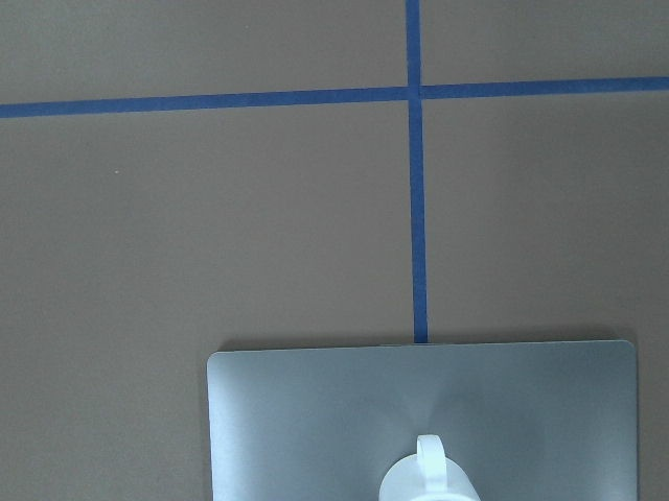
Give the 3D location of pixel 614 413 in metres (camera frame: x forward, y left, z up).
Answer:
(0.338, -0.195, -0.112)

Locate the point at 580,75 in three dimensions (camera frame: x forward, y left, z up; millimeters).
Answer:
(341, -173, 125)

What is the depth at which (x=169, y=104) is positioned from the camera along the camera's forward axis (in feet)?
1.16

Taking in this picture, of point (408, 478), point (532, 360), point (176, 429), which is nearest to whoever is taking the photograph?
point (408, 478)

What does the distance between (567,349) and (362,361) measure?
14.3 cm

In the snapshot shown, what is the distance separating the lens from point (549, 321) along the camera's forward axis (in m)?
0.35

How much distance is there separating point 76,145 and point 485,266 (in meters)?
0.31

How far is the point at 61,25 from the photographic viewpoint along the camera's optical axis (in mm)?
356

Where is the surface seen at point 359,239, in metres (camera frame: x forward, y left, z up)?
(0.352, -0.017, 0.010)

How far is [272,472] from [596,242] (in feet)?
0.93

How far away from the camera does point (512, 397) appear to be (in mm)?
342

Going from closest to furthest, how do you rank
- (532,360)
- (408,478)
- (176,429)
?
(408,478) → (532,360) → (176,429)

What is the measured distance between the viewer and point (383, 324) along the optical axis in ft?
1.16

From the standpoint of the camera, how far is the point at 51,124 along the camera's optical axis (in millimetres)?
359

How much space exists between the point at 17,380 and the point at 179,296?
14.1cm

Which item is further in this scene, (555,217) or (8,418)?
(8,418)

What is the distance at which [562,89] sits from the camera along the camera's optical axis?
342mm

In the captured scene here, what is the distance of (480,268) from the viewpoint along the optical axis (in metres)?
0.35

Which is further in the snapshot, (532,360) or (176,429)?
(176,429)

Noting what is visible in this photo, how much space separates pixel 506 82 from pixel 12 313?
15.80 inches

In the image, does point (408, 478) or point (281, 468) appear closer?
point (408, 478)

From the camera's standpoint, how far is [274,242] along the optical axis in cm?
35.5
